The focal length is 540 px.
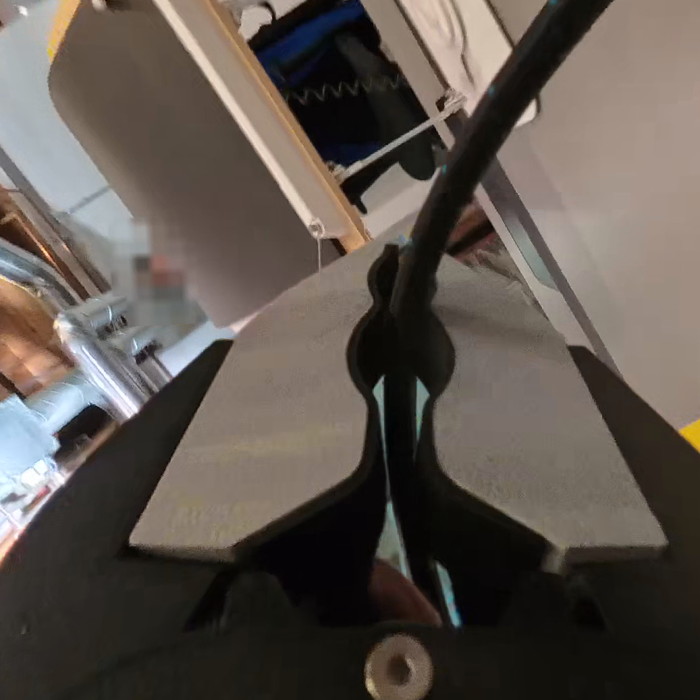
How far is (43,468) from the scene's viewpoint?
275.8 centimetres

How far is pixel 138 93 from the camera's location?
17.68 inches

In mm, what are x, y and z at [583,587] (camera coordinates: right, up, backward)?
(26, -25, -60)

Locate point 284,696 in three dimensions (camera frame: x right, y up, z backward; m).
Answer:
(-0.005, -0.029, -0.052)

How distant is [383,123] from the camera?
1941mm

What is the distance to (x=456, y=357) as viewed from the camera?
9.0 cm

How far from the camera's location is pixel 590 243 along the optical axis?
1.386 ft

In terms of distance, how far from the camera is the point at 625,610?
2.27 inches

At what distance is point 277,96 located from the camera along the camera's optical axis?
1.239 ft

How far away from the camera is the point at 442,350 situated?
0.094 m

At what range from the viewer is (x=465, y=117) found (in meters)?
0.527

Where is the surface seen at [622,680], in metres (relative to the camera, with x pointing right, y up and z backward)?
(0.025, -0.029, -0.049)
